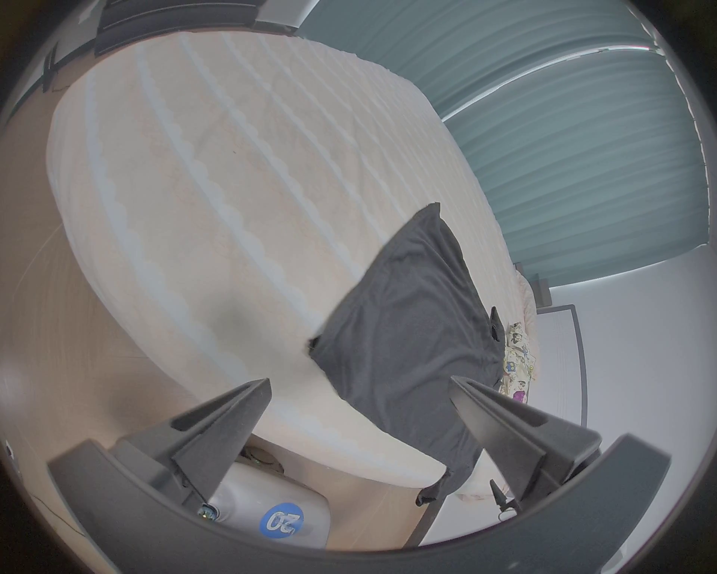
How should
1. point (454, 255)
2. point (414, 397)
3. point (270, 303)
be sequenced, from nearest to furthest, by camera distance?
point (270, 303) → point (414, 397) → point (454, 255)

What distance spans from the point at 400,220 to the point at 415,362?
8.56 inches

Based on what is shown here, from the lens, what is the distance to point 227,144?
141 mm

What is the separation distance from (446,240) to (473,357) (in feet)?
0.872

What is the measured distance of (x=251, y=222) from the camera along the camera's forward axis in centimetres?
15.1

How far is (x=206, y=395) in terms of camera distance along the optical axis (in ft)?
0.354

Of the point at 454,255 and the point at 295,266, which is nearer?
the point at 295,266

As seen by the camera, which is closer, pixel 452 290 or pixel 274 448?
pixel 274 448

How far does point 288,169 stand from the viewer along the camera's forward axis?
0.604 feet

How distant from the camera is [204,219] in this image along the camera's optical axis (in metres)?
0.125

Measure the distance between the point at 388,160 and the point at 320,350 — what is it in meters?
0.345

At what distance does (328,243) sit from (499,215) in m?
1.754

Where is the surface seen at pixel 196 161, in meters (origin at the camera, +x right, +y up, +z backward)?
(-0.144, 0.111, -0.121)

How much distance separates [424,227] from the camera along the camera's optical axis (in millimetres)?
328

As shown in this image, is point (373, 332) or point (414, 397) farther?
point (414, 397)

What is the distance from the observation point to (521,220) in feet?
4.125

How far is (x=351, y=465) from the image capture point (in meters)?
0.171

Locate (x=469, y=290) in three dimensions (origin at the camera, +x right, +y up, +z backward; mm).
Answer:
(248, -9, -396)

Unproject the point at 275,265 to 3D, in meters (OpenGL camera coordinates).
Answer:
(-0.072, 0.019, -0.161)

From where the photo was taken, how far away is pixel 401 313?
249 millimetres

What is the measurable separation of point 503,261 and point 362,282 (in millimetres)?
1058

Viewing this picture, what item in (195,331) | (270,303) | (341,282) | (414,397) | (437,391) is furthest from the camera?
(437,391)

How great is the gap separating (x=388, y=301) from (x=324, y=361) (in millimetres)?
110
